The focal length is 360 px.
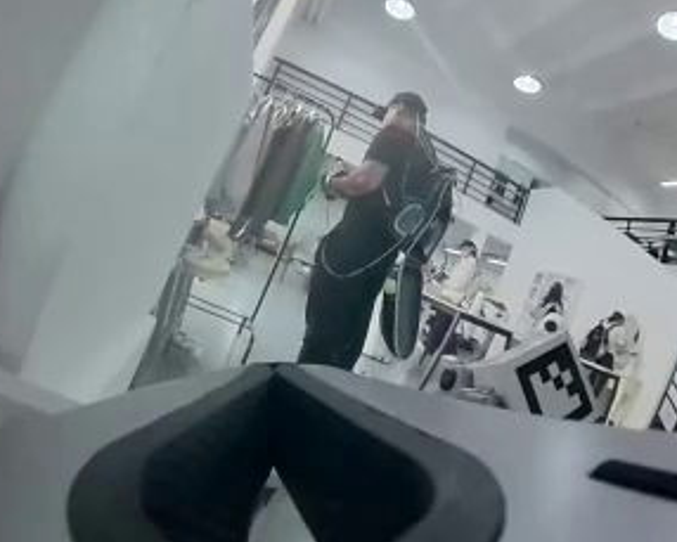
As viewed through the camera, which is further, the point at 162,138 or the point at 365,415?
the point at 162,138

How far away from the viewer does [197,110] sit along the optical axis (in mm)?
361

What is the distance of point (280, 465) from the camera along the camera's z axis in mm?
111

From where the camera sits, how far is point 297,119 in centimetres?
186.9

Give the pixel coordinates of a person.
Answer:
(365,228)

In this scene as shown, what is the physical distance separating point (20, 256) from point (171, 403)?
0.676ft

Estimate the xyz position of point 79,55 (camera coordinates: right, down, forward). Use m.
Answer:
(-0.164, -0.133, 0.162)

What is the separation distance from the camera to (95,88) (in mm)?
181

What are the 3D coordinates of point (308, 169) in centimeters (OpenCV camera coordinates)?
(-14.9, -53.7, 184.5)

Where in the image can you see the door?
(114, 192)

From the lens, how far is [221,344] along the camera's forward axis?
2088 millimetres

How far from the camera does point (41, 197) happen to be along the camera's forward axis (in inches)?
7.31

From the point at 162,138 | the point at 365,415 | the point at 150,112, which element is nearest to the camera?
the point at 365,415

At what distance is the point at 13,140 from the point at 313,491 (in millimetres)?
231

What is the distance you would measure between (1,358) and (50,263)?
0.087 m

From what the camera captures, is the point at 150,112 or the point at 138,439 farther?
the point at 150,112

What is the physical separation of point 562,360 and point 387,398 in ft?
0.691

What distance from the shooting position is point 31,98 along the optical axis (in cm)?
14.4

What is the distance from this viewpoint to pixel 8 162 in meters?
0.152
